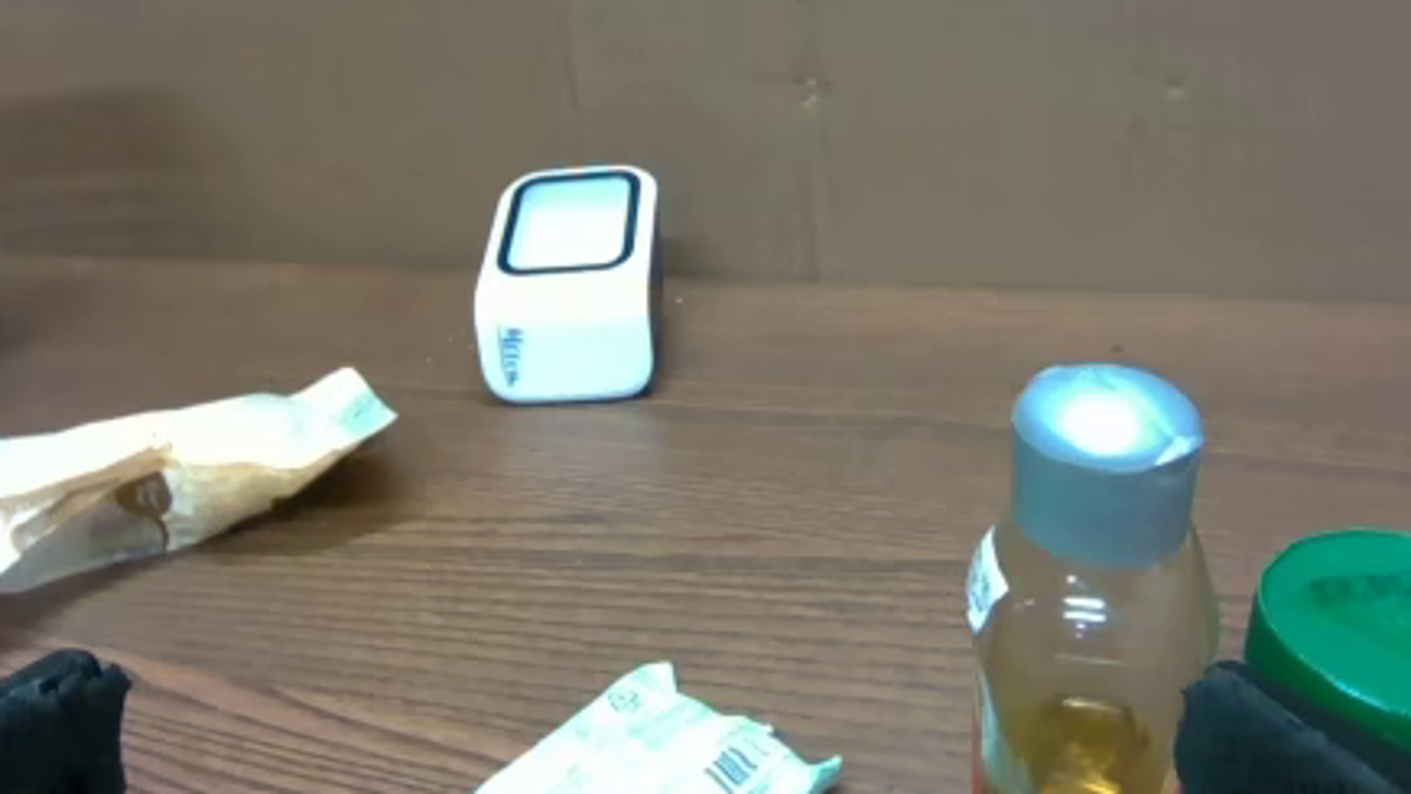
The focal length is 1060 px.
Q: The white barcode scanner is the destination. Which way should the yellow bottle be pushed: left or right?
A: left
Q: Which way across the photo must the yellow bottle be dragged so that it reaches the crumpled cream pouch? Answer right or left.
A: left
Q: If the robot picked up the crumpled cream pouch and set it down at the yellow bottle, would the object move farther from the camera or closer to the camera?
A: closer
Q: Can you tell me if the white barcode scanner is narrow enough for a gripper that opens to 0.043 meters?
A: nope
Q: Down or up in the picture: which way must the yellow bottle go to end up at the white barcode scanner?
A: up
Q: For moving the white barcode scanner to the crumpled cream pouch, state the direction in the image: up or down.
A: down
Q: Is the yellow bottle supposed to come closer to the camera or go farther from the camera to get to the white barcode scanner?
A: farther
